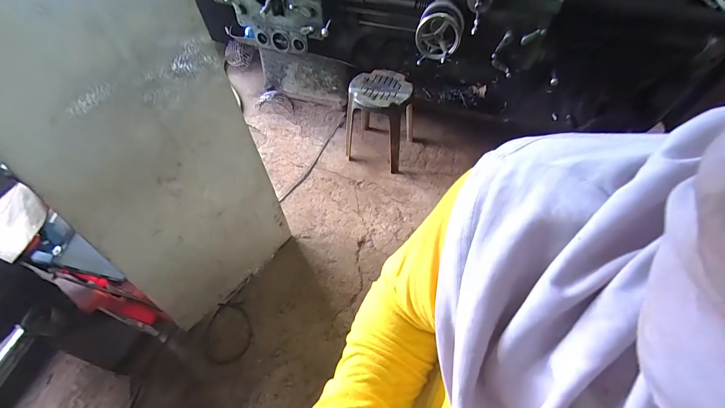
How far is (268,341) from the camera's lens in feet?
4.29

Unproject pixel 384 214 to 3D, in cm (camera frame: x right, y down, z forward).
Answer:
(11.6, 5.3, 168.2)

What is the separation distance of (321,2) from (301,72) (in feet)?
1.75

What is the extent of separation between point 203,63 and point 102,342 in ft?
3.48

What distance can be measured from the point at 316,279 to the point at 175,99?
0.91 meters

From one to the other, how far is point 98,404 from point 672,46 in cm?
266.3

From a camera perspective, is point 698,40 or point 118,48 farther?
point 698,40

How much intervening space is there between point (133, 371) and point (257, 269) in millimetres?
577

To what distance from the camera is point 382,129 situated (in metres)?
2.10

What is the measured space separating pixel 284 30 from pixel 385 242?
1255 mm

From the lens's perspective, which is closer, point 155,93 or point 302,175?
point 155,93

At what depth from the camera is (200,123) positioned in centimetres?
103.1

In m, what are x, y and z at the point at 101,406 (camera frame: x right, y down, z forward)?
(-0.990, 0.767, 1.213)

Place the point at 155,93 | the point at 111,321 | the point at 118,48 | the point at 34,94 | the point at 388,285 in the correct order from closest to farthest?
the point at 388,285
the point at 34,94
the point at 118,48
the point at 155,93
the point at 111,321

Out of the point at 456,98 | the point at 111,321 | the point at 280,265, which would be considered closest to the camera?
the point at 111,321

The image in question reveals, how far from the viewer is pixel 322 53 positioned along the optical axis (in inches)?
73.13

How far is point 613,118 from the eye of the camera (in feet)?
5.29

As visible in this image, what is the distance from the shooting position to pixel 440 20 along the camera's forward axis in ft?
4.39

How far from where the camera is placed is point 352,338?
0.34 m

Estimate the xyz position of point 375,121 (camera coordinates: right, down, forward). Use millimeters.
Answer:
(84, -524, 2042)

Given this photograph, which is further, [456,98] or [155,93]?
[456,98]

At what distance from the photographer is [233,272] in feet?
4.59

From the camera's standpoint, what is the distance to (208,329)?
1364 mm
